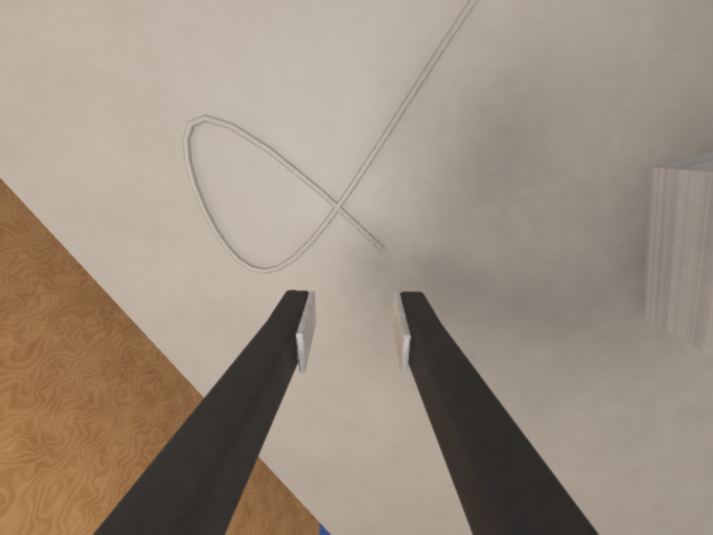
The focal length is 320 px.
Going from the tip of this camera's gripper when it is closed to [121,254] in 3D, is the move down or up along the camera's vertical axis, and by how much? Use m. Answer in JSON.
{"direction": "up", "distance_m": 0.024}

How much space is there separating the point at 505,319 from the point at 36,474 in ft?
1.85

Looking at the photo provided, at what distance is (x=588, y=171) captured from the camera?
222 millimetres

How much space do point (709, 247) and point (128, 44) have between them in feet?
1.21

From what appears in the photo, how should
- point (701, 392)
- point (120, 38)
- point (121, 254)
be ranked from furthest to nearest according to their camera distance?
point (701, 392), point (121, 254), point (120, 38)

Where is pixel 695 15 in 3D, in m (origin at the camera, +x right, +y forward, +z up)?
(0.201, 0.191, 0.149)

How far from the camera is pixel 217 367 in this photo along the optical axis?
274 mm

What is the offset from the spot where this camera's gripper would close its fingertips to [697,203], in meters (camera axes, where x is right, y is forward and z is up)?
(0.208, 0.074, 0.054)

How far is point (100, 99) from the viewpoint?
202mm

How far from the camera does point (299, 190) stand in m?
0.22

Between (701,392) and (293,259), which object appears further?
(701,392)

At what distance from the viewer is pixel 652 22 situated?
192 millimetres

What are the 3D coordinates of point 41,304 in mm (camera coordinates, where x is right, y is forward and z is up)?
(-473, 485, -56)

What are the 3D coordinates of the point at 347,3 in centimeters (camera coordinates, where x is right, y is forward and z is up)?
(-0.5, 18.6, 15.2)

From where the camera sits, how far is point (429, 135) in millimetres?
212

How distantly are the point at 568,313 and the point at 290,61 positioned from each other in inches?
10.82

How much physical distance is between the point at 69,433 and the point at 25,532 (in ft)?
0.36

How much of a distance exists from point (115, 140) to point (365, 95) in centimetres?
16.5

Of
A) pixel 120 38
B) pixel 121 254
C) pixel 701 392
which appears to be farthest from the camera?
pixel 701 392

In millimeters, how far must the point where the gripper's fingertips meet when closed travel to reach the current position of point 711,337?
249

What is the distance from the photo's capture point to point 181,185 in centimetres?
22.1

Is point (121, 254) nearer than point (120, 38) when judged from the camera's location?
No

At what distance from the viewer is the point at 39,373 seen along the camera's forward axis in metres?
0.44

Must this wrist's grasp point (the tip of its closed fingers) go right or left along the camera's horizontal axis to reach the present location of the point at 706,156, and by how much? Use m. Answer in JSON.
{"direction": "right", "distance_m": 0.229}

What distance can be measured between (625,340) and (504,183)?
0.18 meters

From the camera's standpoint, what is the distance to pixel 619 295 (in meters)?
0.26
